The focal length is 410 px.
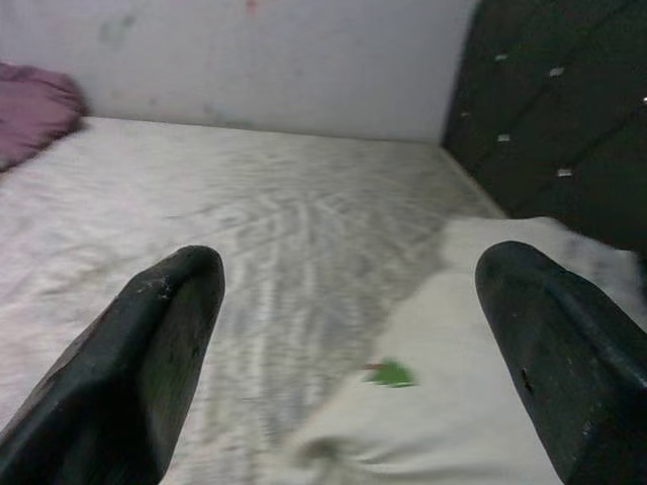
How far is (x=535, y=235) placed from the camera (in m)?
0.610

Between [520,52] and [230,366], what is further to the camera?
[520,52]

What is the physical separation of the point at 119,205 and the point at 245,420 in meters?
0.593

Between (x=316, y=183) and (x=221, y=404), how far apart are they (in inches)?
26.77

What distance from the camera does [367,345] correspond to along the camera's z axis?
0.600 metres

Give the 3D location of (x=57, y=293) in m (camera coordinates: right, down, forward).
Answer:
(-0.412, 0.082, 0.625)

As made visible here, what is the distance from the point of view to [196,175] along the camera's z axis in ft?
3.381

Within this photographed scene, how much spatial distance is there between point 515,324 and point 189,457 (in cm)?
44.5

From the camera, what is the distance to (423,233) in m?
0.901

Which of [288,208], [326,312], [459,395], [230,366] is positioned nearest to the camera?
[459,395]

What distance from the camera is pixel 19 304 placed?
1.959ft

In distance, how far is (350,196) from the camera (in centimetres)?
102.4

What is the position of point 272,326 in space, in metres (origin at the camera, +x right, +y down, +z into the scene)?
(-0.082, 0.129, 0.612)

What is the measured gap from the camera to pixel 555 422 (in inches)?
2.82

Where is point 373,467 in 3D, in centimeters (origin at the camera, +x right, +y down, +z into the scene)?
(4.0, 19.8, 35.8)

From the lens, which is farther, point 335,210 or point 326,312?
point 335,210

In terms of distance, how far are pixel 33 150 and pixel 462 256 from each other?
3.483 feet

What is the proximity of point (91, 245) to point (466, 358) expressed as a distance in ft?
2.174

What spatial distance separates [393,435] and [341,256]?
1.513 ft

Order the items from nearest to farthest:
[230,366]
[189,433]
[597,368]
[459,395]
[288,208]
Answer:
[597,368], [459,395], [189,433], [230,366], [288,208]

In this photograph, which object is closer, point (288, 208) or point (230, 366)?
point (230, 366)

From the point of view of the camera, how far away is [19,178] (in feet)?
3.023

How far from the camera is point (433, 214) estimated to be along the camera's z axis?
98.2 cm
